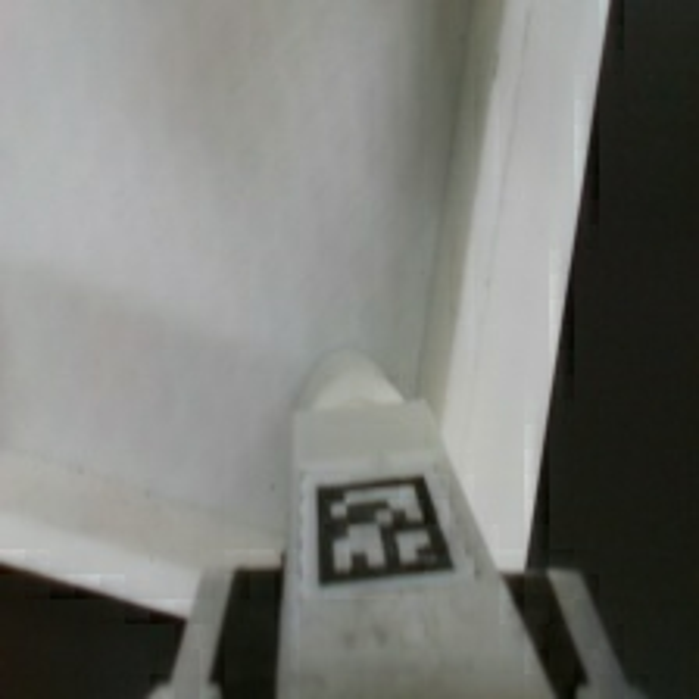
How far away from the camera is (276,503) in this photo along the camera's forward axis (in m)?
0.150

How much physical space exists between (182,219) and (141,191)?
0.012 metres

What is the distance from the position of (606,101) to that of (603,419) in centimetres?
5.8

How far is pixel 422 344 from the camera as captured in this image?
15.3cm

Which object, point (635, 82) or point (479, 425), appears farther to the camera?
point (635, 82)

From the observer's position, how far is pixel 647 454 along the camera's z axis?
0.547ft

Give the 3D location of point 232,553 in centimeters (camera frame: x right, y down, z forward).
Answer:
(-3.4, 3.2, 13.6)

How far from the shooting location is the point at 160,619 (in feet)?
0.483

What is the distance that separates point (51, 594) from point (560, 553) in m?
0.157

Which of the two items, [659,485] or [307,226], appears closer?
[307,226]

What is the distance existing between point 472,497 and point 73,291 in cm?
11.4

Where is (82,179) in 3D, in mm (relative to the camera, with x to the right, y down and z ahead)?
(-75, -26, 137)

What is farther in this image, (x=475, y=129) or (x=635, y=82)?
(x=635, y=82)

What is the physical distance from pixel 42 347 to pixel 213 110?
61 mm

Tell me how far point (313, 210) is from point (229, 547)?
2.35 inches

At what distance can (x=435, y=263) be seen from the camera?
0.151 meters

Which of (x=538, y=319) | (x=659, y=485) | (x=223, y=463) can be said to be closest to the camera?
(x=538, y=319)

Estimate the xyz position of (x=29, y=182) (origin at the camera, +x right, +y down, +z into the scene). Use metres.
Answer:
(-0.089, -0.025, 0.135)

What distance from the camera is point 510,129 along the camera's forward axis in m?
0.125

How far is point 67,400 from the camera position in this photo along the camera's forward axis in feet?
0.459

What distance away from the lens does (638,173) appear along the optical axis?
0.161 m

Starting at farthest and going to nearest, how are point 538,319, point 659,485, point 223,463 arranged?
1. point 659,485
2. point 223,463
3. point 538,319

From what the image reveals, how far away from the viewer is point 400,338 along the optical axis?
15.2 cm
